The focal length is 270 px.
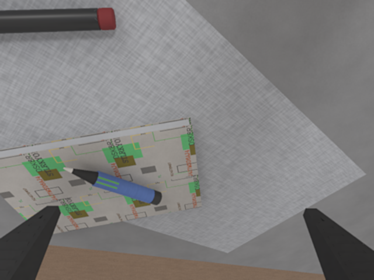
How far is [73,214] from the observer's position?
28.6cm

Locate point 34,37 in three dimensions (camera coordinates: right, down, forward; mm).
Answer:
(-97, -65, 171)

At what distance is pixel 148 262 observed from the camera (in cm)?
252.9

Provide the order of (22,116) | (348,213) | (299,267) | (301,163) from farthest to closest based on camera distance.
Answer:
1. (299,267)
2. (348,213)
3. (301,163)
4. (22,116)

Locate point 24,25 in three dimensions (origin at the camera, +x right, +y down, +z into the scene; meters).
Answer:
(-0.093, -0.066, 0.153)

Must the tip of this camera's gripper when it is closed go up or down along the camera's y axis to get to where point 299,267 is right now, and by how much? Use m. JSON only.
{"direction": "down", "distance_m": 0.222}

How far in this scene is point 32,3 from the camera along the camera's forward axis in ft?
0.52

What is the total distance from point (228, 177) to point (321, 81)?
0.14 metres

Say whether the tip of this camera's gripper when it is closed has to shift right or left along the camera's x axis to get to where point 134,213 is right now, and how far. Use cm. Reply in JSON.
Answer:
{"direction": "left", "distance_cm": 5.7}

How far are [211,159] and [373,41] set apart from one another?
167mm

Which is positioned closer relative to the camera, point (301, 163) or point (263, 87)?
point (263, 87)

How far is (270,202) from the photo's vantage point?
349mm

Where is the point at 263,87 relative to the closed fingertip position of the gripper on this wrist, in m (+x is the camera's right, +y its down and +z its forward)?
(0.065, -0.072, 0.112)

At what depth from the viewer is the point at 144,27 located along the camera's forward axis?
0.18 m

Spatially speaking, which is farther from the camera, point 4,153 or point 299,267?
point 299,267

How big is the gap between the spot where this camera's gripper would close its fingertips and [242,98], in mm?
142

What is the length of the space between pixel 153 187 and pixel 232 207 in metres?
0.12

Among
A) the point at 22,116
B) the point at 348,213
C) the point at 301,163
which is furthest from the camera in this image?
the point at 348,213

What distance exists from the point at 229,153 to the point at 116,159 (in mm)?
111

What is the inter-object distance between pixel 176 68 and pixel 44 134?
12.4 cm

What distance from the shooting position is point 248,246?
43.3cm

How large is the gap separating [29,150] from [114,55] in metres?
0.11

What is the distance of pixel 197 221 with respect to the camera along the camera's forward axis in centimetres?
35.6

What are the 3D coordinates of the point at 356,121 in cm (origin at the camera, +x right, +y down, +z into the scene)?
(16.8, -1.8, 26.7)

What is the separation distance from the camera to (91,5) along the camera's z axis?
0.16 metres

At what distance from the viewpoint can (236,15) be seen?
179 millimetres
